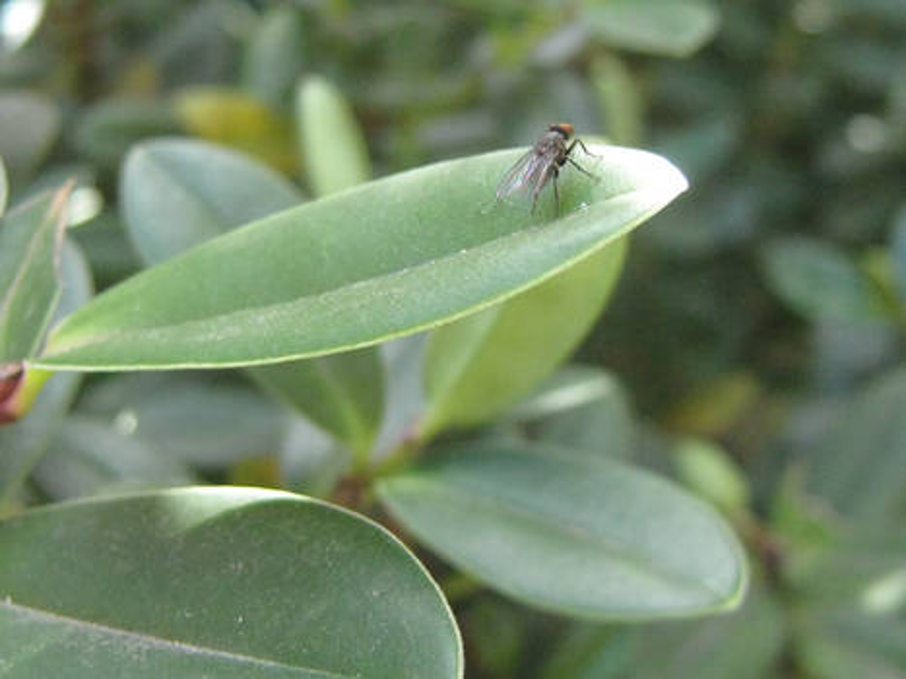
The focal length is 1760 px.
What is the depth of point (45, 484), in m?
0.208
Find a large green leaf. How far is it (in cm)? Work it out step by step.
Pixel: (357, 268)
Edges: (49, 350), (683, 181)
Span in the image = √((683 - 49)² + (350 - 181)²) = 656 px
Real span ≈ 5.8 cm
Distance from the camera = focal length × real span / span in the image = 1760 × 5.8 / 656 = 15.6 cm
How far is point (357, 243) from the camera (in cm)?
15.8
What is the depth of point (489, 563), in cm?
18.6
